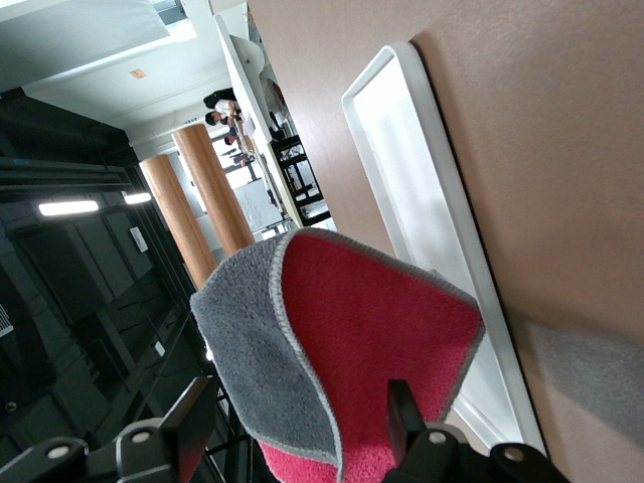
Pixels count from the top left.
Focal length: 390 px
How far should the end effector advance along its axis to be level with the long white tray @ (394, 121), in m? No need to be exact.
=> 0.04 m.
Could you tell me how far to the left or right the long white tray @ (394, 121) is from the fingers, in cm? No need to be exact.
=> Right: 5 cm.
